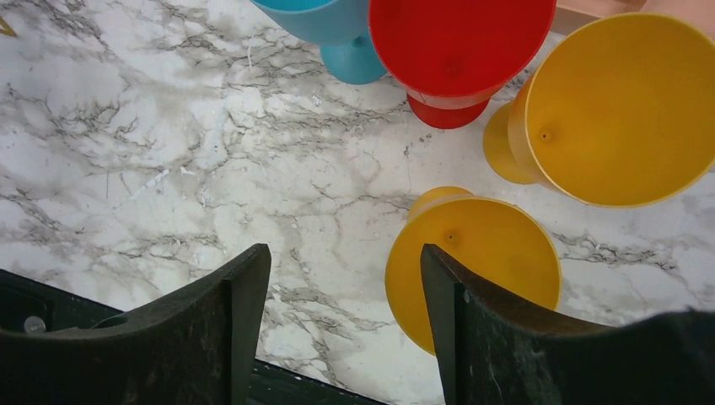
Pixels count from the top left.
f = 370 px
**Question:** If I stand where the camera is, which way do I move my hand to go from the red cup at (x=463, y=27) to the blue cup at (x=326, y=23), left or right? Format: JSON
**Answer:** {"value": "left"}

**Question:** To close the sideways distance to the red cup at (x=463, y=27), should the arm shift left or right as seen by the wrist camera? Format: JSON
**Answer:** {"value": "right"}

